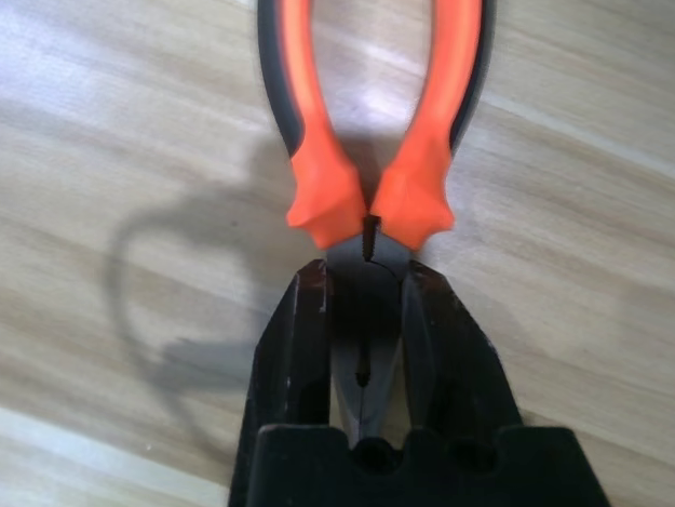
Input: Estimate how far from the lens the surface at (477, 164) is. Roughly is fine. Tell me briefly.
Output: Approximately 12 cm.
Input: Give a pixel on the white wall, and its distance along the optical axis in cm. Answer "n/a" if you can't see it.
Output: n/a
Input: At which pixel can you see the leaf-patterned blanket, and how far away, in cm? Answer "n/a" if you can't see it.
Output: n/a
